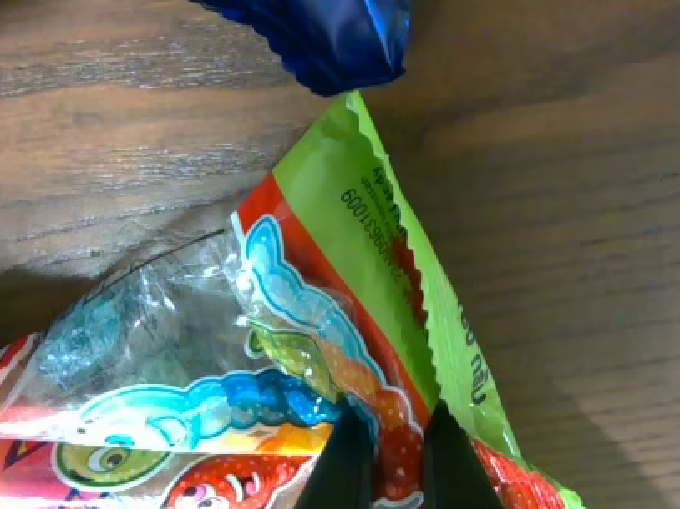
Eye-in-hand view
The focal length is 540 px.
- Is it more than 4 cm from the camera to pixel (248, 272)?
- yes
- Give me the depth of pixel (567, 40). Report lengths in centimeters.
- roughly 7.9 cm
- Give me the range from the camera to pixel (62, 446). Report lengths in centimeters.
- roughly 9.1 cm
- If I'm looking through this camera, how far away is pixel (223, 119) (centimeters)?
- roughly 8.7 cm
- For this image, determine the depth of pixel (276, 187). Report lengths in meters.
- roughly 0.079 m
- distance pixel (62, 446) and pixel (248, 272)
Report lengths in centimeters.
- roughly 4.4 cm
